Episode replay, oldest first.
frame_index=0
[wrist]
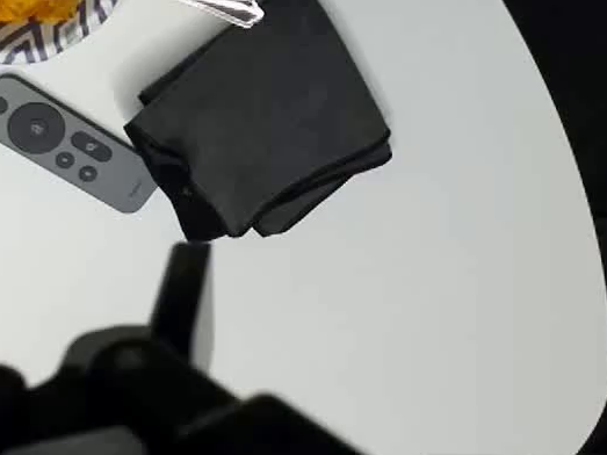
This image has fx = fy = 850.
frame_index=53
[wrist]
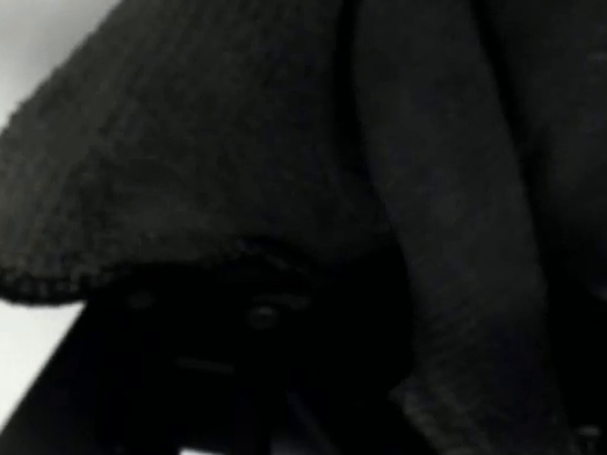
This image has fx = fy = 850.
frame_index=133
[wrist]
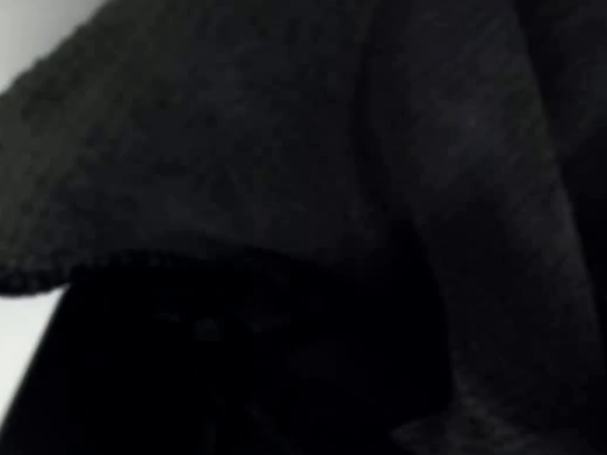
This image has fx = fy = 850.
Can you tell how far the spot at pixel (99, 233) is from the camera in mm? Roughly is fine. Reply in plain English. It's roughly 115 millimetres from the lens.
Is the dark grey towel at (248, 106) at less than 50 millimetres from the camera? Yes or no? no
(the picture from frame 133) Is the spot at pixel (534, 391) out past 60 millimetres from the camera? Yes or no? yes
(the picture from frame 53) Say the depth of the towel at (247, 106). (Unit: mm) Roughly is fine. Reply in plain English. The depth is 114 millimetres.
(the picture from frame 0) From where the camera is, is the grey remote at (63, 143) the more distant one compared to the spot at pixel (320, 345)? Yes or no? no
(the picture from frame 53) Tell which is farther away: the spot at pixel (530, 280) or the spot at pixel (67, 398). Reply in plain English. the spot at pixel (530, 280)
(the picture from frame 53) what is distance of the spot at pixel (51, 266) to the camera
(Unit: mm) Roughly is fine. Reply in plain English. Around 115 millimetres.
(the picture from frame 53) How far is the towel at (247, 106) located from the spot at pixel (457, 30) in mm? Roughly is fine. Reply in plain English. It's about 31 millimetres.
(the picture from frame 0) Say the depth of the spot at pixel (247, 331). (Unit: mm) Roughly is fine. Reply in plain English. It's roughly 732 millimetres from the lens.
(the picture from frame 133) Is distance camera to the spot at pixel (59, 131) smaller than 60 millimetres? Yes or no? no
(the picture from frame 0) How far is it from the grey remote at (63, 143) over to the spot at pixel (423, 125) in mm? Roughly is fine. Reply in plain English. Best guess: 279 millimetres.
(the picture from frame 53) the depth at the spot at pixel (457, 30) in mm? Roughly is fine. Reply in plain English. It's 116 millimetres away.
